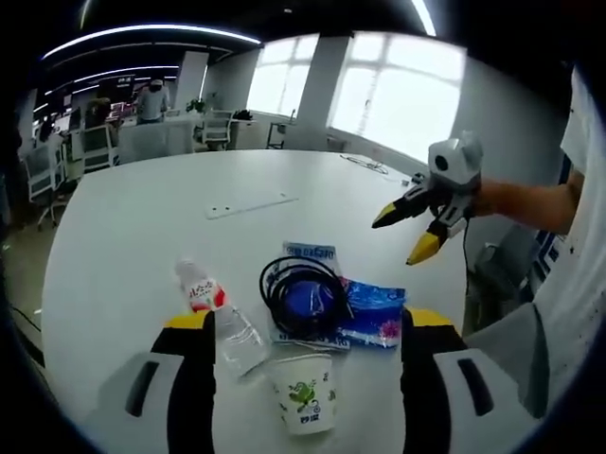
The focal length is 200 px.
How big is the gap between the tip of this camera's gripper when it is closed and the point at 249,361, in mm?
142

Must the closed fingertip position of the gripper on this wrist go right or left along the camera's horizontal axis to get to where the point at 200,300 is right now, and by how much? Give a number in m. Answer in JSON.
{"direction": "left", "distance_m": 0.119}

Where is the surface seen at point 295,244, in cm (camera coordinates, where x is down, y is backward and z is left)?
(3.6, -37.3, 2.4)

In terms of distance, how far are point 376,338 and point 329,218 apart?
1.196 feet

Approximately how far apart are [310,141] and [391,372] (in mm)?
1852

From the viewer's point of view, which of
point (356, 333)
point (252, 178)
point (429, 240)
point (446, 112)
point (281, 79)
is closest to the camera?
point (429, 240)

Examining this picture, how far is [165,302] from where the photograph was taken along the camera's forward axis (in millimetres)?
214

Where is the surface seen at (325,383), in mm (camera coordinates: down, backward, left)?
(148, -142, -15)

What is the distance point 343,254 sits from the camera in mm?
422

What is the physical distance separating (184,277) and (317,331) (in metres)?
0.19

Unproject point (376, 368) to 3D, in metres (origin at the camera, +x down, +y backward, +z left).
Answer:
(0.196, -0.210, -0.093)

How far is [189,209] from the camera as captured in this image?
0.42 metres

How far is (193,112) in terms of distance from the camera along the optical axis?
8.024ft

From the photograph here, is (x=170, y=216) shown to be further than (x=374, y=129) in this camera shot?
No

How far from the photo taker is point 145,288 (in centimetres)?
21.7

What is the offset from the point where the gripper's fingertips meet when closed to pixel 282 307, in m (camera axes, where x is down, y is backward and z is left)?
(0.060, -0.124, 0.032)

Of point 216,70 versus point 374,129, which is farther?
point 216,70

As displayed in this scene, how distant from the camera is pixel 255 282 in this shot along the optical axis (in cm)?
30.0

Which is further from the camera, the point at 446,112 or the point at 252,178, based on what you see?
the point at 446,112

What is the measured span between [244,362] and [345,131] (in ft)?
9.54

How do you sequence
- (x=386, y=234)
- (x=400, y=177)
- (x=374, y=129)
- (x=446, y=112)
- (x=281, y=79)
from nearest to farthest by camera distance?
(x=386, y=234) < (x=400, y=177) < (x=446, y=112) < (x=374, y=129) < (x=281, y=79)

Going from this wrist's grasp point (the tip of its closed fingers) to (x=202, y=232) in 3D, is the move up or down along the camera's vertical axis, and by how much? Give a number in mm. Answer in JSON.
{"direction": "up", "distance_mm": 36}

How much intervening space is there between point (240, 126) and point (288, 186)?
113.70 inches

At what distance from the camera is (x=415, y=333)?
72 mm

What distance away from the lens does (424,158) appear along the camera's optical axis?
6.634ft

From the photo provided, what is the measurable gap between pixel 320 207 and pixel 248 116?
330.9 centimetres

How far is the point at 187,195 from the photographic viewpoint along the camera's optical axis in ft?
1.56
